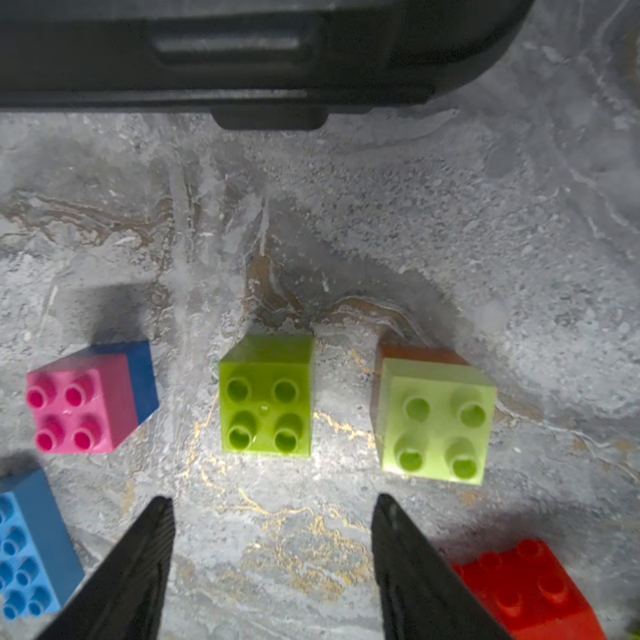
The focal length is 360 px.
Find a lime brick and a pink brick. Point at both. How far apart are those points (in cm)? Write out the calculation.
Lime brick: at (266, 367), depth: about 12.2 cm
Pink brick: at (78, 392), depth: about 13.4 cm
Offset in the image plane: about 7.1 cm
Depth offset = 13.4 - 12.2 = 1.2 cm
Total distance = sqrt(offset in the image plane^2 + depth offset^2) = sqrt(7.1^2 + 1.2^2) = 7.2 cm
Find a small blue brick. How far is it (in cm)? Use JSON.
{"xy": [14, 521], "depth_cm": 17.6}
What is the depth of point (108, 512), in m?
0.188
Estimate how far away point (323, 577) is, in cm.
17.3
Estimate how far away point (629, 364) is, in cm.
13.7
